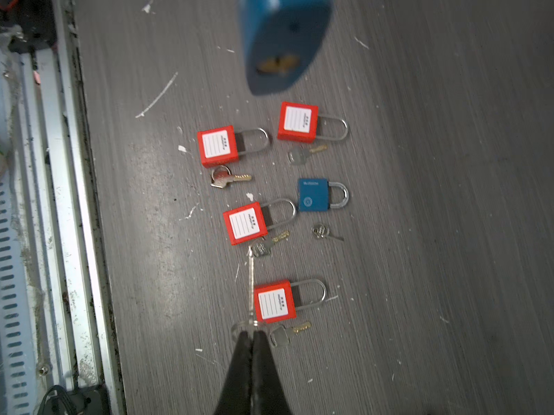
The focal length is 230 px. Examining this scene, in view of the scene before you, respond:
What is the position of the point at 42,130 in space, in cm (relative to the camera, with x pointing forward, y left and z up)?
(27.8, 31.1, 9.7)

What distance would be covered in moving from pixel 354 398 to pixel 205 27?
48.0cm

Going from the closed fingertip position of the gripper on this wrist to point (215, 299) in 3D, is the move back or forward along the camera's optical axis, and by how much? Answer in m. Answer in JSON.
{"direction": "forward", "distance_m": 0.186}

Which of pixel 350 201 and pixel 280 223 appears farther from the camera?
pixel 350 201

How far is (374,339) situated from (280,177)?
217 mm

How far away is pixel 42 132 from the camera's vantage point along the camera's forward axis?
27.7 centimetres

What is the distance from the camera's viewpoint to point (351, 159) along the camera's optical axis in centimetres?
30.9

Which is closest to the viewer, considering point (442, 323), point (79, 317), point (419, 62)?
point (79, 317)

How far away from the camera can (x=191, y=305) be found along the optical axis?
27.6cm

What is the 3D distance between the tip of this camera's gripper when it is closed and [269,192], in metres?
0.215

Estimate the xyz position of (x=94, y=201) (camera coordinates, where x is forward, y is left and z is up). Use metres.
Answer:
(0.280, 0.238, 0.008)

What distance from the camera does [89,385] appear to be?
255 mm

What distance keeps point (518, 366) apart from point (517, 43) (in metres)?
0.381

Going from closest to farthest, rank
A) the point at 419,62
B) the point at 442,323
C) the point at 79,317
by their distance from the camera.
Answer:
the point at 79,317 < the point at 442,323 < the point at 419,62

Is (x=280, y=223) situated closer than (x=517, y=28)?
Yes

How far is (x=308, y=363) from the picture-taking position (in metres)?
0.283

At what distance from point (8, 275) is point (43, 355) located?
102 millimetres

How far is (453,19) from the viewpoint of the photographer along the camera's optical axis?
0.337 m

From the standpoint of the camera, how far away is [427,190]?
315 mm

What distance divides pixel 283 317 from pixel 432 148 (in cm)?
27.3

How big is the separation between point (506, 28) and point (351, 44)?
0.205 m

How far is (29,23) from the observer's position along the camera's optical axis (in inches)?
10.86

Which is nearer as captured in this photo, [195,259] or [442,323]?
[195,259]

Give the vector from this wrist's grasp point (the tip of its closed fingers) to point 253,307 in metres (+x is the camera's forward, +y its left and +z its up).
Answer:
(0.181, 0.019, -0.060)

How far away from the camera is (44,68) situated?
281 mm

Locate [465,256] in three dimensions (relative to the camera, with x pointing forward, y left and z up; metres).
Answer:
(0.312, -0.230, -0.057)

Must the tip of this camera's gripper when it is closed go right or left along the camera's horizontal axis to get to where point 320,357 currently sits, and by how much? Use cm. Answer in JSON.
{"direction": "right", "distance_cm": 6.1}
